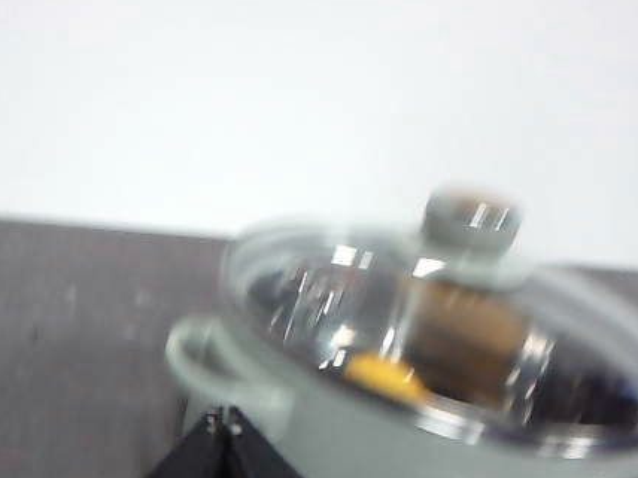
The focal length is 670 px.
Lateral offset direction of the round knob at (471, 216) relative to the TCP: left or right?
Answer: right
how far do I still have to push forward to be even with the round knob at (471, 216)
Give it in inches.
Answer: 8.1
Tell me the horizontal and vertical moves to align the end effector with the steamer at (437, 469). Give it in inches. Positive means right and up.
Answer: 3.2, -3.3
In the approach direction, what's the distance between the fingertips and the steamer at (437, 469), in inches?
Answer: 4.2
